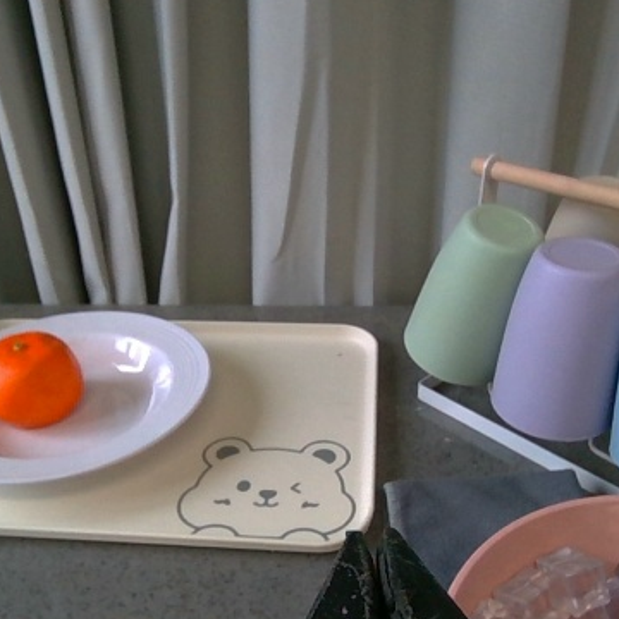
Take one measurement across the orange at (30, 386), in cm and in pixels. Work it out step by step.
Actual size ≈ 7.2 cm
Edge pixels: (12, 334), (43, 425)
Apparent size = √((43 − 12)² + (425 − 334)²) = 96 px
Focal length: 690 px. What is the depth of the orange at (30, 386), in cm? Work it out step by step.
Depth = focal length × actual size / apparent size = 690 × 7.2 / 96 = 51.8 cm
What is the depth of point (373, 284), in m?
0.670
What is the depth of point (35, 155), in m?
0.609
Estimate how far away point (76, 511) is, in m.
0.444
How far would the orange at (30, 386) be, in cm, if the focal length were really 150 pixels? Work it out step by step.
Depth = focal length × actual size / apparent size = 150 × 7.2 / 96 = 11.2 cm
